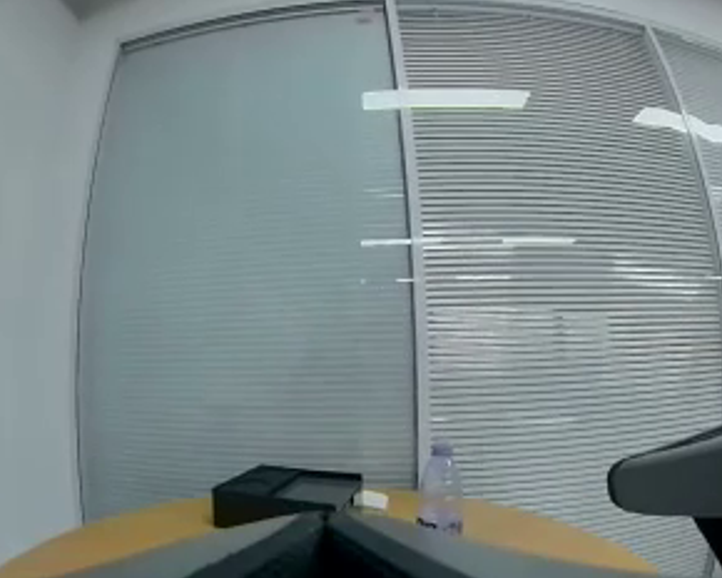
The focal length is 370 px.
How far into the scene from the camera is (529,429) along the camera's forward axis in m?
0.98

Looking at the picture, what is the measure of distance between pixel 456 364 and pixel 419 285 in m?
0.24

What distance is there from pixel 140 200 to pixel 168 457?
2.739 feet

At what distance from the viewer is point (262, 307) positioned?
41.10 inches

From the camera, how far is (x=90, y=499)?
0.92 m

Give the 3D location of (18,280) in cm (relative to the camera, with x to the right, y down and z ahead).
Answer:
(-114.2, -6.1, 96.9)

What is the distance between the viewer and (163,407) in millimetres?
983

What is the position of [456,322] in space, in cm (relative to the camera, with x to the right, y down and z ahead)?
(26.9, 9.1, 103.6)

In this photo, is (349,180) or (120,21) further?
(120,21)

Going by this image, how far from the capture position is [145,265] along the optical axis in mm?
1069

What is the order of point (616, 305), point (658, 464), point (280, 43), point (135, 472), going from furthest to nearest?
point (280, 43)
point (616, 305)
point (135, 472)
point (658, 464)

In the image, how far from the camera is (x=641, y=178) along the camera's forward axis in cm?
113.0

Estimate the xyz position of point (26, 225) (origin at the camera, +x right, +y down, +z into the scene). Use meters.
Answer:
(-1.159, -0.258, 1.021)

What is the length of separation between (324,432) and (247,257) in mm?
553

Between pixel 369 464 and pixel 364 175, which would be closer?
pixel 369 464

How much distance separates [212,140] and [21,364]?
98.8cm

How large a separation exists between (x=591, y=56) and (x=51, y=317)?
2.15 metres

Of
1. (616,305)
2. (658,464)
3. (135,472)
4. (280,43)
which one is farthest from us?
(280,43)

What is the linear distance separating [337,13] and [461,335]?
4.062ft

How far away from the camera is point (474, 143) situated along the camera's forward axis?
1144 millimetres

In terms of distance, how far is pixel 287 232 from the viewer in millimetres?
1088

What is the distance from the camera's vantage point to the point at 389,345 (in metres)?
1.03
